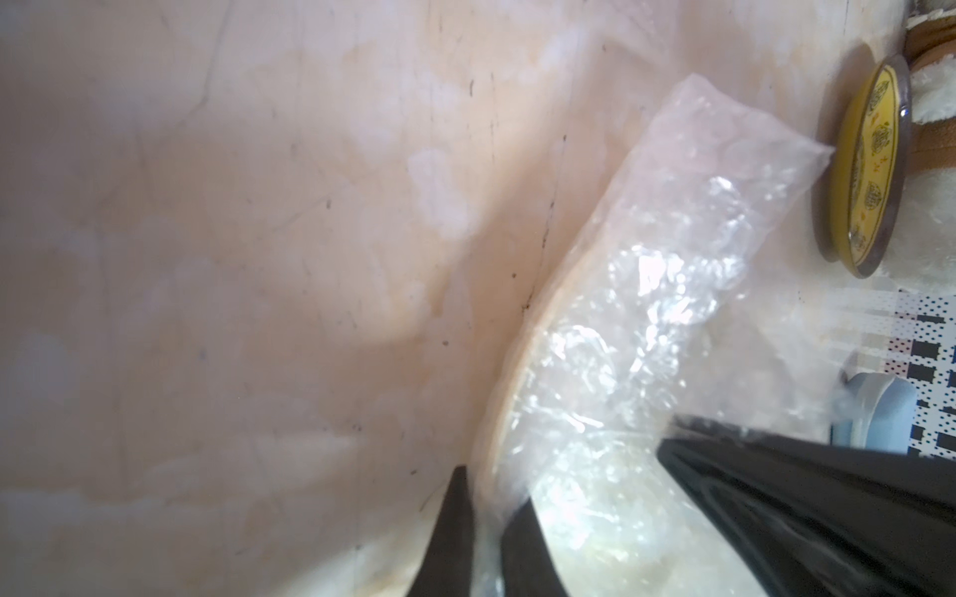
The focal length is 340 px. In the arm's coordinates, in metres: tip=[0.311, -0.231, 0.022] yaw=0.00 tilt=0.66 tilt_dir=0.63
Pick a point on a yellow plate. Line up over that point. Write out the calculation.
Yellow plate: at (868, 170)
Going straight down, the gripper lands at: (465, 465)
Gap right in the picture: about 0.341 m
Gap up in the picture: about 0.121 m
Picture right, in the arm's axes = (cos(yaw), sin(yaw)) = (cos(0.00), sin(0.00)) = (1.000, 0.000)
Picture up, in the arm's axes = (-sin(yaw), cos(yaw)) = (0.000, 1.000)
Move = gap right * picture right + gap up * picture up = 0.341 * (1.000, 0.000) + 0.121 * (0.000, 1.000) = (0.341, 0.121) m
New position = tip + move = (0.311, -0.231) + (0.341, 0.121) = (0.652, -0.110) m
Length of the move = sqrt(0.341^2 + 0.121^2) = 0.362 m
Lined up to begin with (within 0.02 m)? 0.362 >= 0.02, so no
